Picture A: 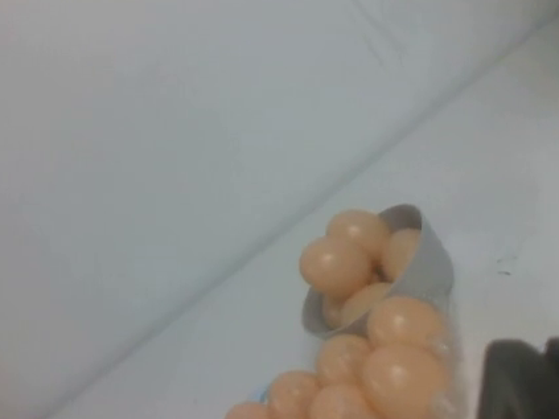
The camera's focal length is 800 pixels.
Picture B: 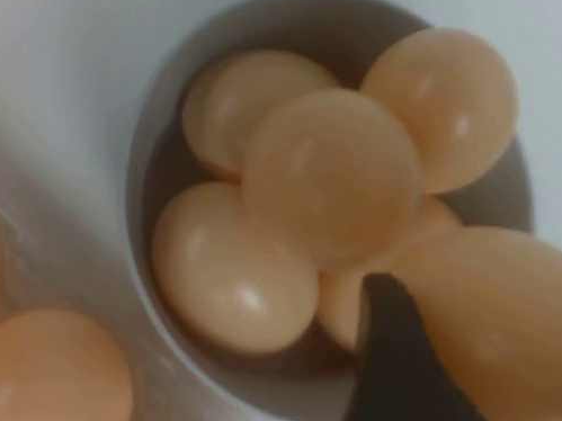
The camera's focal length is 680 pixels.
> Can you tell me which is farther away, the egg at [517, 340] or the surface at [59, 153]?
The surface at [59, 153].
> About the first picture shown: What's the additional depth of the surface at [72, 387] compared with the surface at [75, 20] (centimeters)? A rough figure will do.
The surface at [72, 387] is farther by 28 cm.
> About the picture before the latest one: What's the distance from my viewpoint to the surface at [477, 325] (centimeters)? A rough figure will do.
50 cm, roughly.
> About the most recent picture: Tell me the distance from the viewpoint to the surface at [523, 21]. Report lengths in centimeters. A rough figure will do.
28 cm.
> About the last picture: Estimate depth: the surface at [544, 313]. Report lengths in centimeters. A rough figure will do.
It's about 12 cm away.
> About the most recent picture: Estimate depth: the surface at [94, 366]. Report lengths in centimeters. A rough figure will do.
It's about 16 cm away.
